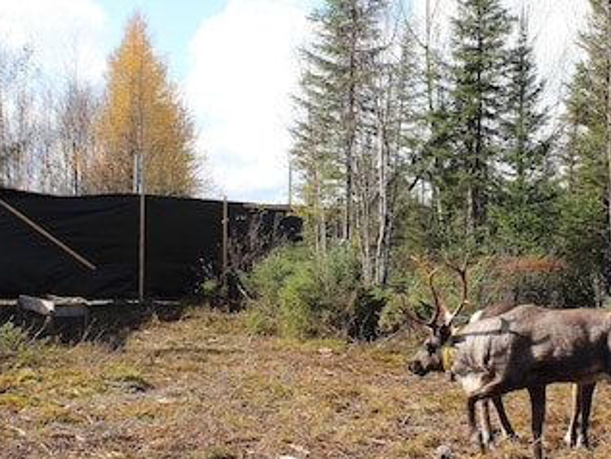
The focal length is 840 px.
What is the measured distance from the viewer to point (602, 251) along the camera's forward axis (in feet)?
50.5

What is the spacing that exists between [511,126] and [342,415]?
44.4 ft

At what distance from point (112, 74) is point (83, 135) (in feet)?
9.72

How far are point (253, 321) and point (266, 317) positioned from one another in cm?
24

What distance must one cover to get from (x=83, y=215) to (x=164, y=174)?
15447 mm

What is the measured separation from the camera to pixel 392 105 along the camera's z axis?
1560 centimetres

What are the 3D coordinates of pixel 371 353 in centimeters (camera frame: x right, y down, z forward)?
(98, 183, 1237)

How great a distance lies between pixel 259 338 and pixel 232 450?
7320mm

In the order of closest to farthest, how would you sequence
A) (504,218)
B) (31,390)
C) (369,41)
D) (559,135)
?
(31,390)
(504,218)
(369,41)
(559,135)

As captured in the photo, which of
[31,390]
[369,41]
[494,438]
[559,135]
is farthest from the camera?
[559,135]

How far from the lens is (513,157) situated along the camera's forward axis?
18.4m

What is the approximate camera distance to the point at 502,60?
20.1m

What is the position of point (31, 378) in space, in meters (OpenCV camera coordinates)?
(-2.96, 1.61, 9.47)

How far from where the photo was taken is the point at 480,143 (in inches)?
797

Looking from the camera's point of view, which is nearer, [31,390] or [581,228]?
[31,390]

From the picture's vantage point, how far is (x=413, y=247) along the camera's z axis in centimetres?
1661

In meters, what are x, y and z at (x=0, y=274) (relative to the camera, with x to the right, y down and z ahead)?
(-5.26, 0.77, 15.09)

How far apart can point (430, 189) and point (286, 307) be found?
673cm

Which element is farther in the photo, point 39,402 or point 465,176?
point 465,176

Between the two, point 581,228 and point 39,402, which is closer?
point 39,402

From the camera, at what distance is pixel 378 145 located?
15515 mm

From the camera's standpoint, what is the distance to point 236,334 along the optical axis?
14.4 m

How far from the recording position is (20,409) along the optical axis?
8.02 meters
